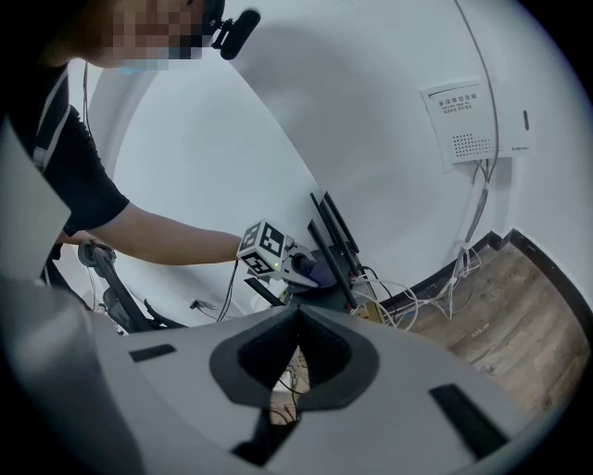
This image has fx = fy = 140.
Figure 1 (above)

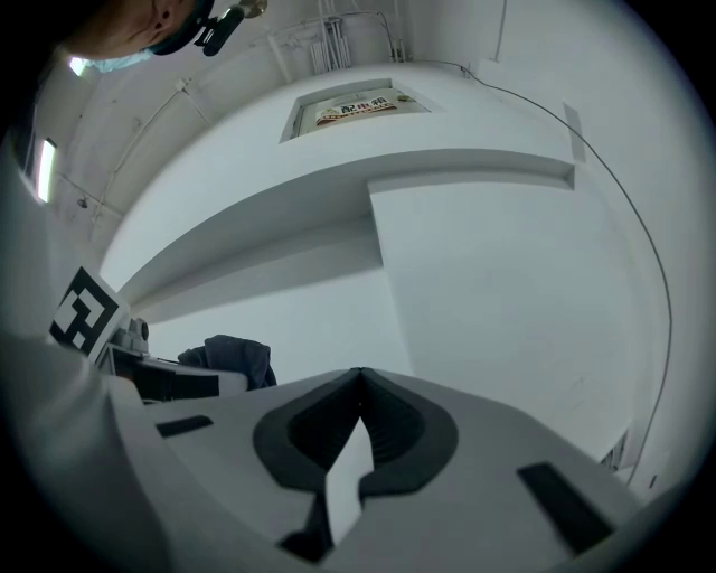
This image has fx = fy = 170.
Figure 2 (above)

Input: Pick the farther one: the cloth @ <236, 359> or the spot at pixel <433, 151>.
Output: The spot at pixel <433, 151>
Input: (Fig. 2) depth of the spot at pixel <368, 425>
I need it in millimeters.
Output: 94 millimeters
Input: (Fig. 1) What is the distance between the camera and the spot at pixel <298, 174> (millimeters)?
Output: 398 millimeters
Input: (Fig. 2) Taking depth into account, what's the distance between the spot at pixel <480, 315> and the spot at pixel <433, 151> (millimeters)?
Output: 307 millimeters
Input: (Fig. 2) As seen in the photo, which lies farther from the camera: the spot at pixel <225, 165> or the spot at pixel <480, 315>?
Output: The spot at pixel <225, 165>
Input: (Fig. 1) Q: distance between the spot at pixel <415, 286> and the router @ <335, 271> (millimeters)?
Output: 528 millimeters
